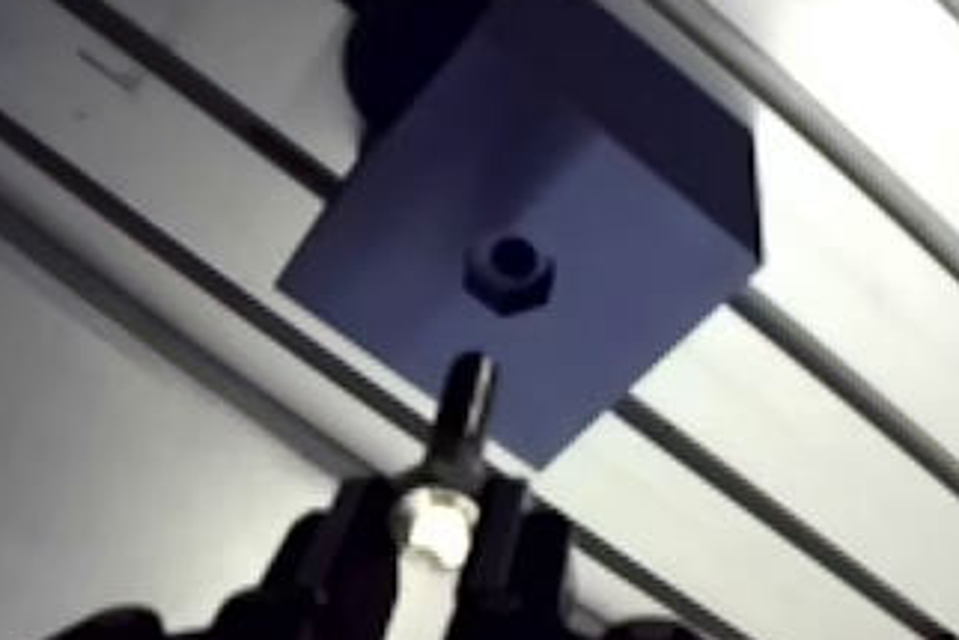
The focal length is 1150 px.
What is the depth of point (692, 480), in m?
0.353
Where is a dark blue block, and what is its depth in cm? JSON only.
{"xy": [552, 147], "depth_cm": 21.8}
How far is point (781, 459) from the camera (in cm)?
34.6
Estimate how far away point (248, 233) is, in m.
0.310
